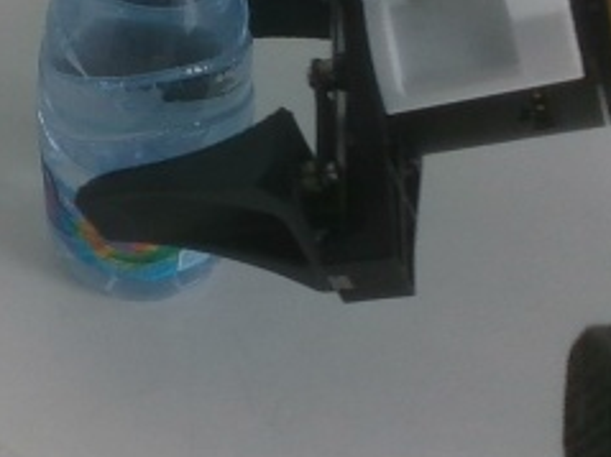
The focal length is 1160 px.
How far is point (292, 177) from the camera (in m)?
0.285
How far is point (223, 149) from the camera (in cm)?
30.0
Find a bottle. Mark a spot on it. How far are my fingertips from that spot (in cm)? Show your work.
Where the fingertips would meet: at (266, 412), depth ≈ 11.9 cm
Bottle: at (146, 52), depth ≈ 29.9 cm
Forward = object depth − fingertip depth = 29.9 − 11.9 = 18.0 cm
Right of the fingertips ≈ -2.5 cm
Down from the fingertips ≈ -5.0 cm
Distance = √(forward² + right² + down²) = √(18.0² + (-2.5)² + (-5.0)²) = 18.8 cm
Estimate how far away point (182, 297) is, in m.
0.385
